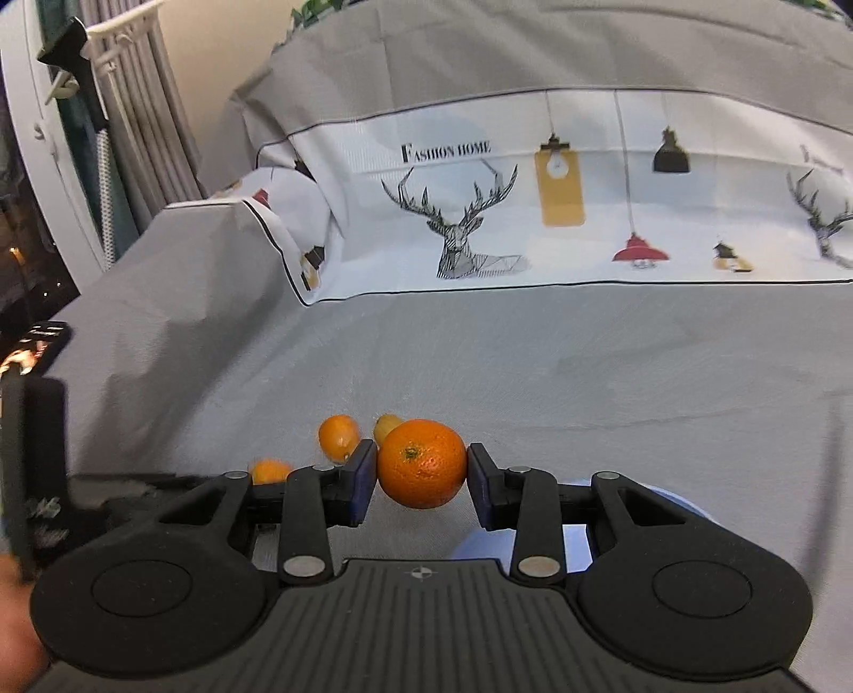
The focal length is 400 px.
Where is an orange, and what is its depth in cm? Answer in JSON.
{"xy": [421, 462], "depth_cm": 12.7}
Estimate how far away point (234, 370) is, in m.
0.42
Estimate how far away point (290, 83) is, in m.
0.50
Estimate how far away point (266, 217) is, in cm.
45.3
